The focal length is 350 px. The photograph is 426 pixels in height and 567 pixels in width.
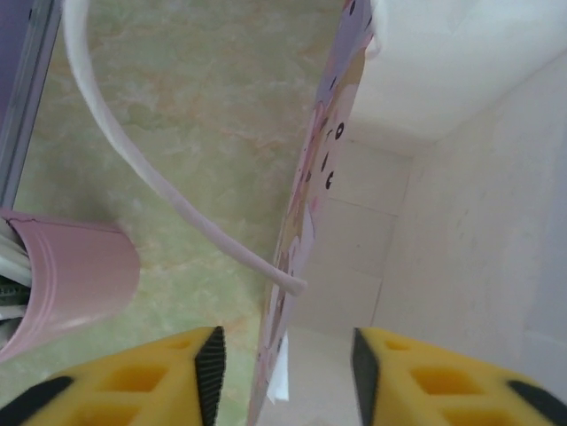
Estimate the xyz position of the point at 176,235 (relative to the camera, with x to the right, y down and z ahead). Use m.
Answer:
(-0.114, 0.024, 0.371)

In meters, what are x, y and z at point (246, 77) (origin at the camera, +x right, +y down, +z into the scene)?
(-0.041, -0.152, 0.391)

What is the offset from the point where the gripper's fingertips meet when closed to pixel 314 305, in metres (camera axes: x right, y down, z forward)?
(0.031, 0.067, 0.269)

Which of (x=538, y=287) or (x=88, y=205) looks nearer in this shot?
(x=538, y=287)

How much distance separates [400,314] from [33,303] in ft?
0.89

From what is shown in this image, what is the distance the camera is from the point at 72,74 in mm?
390

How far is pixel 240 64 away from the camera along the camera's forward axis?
0.39 metres

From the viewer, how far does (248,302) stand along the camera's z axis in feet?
1.19

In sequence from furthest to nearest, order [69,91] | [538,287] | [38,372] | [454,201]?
[69,91]
[38,372]
[454,201]
[538,287]

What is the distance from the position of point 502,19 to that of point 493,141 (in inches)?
3.29

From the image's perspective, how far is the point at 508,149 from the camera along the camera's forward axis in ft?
0.66

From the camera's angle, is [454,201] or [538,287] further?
[454,201]

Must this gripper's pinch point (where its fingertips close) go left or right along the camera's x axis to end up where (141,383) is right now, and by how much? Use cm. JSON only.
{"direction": "left", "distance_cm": 3.0}

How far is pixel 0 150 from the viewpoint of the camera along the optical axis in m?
0.38

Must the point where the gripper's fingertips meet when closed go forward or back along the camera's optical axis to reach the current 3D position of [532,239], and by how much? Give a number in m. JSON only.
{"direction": "forward", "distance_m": 0.066}

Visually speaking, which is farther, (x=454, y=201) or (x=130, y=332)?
(x=130, y=332)

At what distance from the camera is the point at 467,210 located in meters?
0.23

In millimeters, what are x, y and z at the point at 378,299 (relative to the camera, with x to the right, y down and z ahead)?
(100, 91, 364)

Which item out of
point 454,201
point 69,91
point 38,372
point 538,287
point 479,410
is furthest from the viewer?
point 69,91

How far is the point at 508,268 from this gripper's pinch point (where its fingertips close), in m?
0.14

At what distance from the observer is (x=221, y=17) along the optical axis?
39.8cm

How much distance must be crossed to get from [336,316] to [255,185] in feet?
0.53

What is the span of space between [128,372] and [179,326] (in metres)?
0.31

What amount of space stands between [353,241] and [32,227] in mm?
281

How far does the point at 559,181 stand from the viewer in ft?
0.51

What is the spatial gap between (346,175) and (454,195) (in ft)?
0.45

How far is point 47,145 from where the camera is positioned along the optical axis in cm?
38.0
